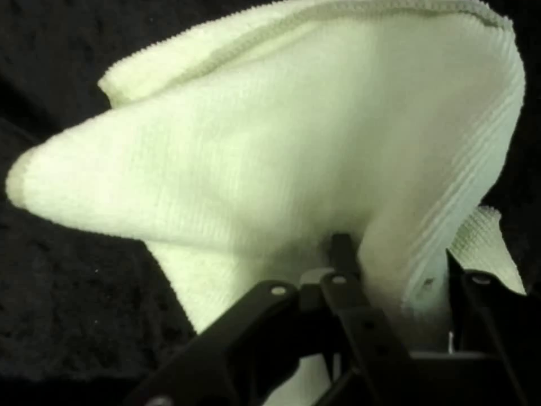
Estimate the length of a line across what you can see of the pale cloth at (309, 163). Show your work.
True size ≈ 14.9 cm
Edge pixels: (45, 142), (497, 178)
Apparent size = √((497 - 45)² + (178 - 142)²) = 453 px
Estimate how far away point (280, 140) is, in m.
0.15
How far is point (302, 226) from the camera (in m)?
0.16
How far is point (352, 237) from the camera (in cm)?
15.6
